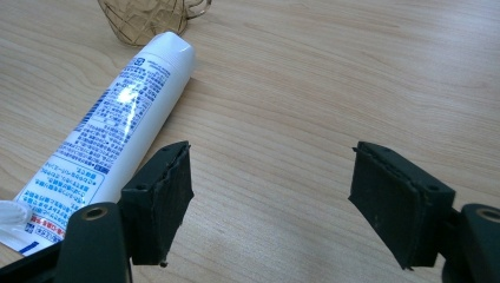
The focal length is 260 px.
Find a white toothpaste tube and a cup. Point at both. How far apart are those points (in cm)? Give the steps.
White toothpaste tube: pixel (81, 177), depth ≈ 13.4 cm
Cup: pixel (140, 19), depth ≈ 21.9 cm
Difference in the image plane ≈ 12.4 cm
Depth difference = 21.9 - 13.4 = 8.5 cm
Distance = √(difference in the image plane² + depth difference²) = √(12.4² + 8.5²) = 15.0 cm
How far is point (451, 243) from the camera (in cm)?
6.3
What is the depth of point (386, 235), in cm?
7.9
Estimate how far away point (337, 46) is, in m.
0.233
